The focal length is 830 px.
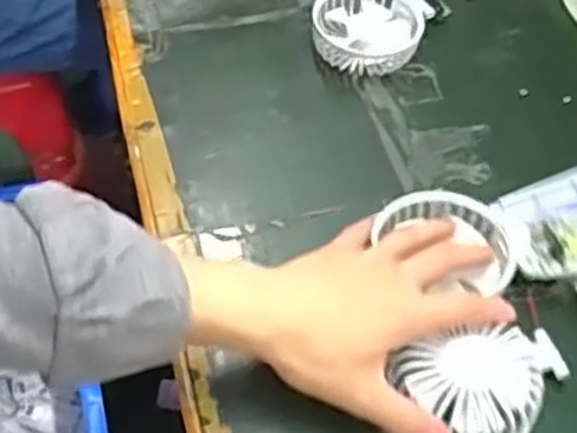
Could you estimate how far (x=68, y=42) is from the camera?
3.016ft

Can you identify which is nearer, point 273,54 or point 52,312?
point 52,312

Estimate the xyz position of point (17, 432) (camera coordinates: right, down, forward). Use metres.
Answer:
(-0.360, 0.287, 1.091)

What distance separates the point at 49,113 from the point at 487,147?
0.63 meters

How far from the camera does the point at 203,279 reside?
1.490ft

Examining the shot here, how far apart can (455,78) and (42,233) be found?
0.40 m

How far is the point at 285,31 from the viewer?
2.332ft

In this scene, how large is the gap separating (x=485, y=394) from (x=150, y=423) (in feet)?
2.61

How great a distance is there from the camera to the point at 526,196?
59.3cm

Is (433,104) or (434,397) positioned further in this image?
(433,104)

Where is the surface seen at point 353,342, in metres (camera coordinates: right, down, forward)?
(0.036, 0.069, 0.466)

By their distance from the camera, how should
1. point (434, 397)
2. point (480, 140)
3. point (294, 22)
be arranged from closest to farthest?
point (434, 397) → point (480, 140) → point (294, 22)

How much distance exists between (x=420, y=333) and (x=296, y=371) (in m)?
0.08

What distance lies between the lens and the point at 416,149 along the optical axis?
2.090ft

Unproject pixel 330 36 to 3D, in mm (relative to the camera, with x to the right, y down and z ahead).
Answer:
(34, -148, 678)

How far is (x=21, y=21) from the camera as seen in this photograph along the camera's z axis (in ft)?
2.92

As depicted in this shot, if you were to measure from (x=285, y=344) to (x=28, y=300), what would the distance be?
0.457 feet

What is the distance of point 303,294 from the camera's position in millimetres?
475

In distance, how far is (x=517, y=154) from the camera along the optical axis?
0.64 metres

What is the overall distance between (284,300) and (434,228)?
0.13 metres

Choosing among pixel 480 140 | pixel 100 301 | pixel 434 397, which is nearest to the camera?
pixel 100 301

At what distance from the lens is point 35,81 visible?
40.38 inches

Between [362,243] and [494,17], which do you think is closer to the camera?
[362,243]
